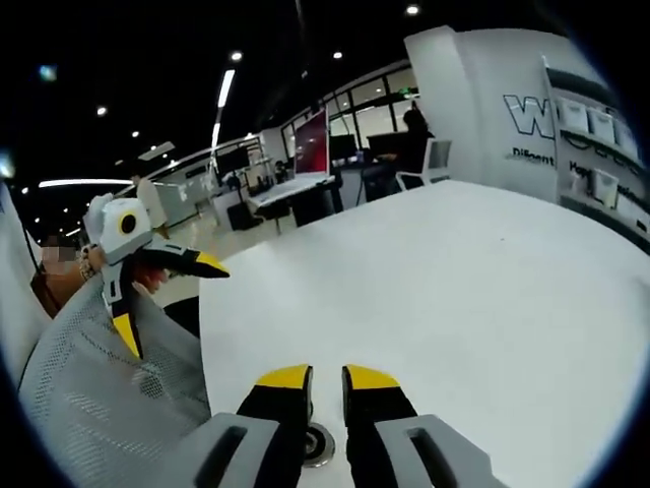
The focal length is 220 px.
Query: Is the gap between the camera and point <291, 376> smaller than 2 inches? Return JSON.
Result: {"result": false}
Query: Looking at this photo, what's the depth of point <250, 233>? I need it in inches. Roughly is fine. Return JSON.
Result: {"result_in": 120}
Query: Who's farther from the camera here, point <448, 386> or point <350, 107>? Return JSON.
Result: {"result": "point <350, 107>"}
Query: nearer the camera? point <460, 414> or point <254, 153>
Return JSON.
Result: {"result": "point <460, 414>"}
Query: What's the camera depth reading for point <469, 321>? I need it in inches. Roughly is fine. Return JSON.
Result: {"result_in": 9}
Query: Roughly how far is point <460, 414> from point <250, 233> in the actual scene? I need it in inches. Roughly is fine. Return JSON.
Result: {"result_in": 127}
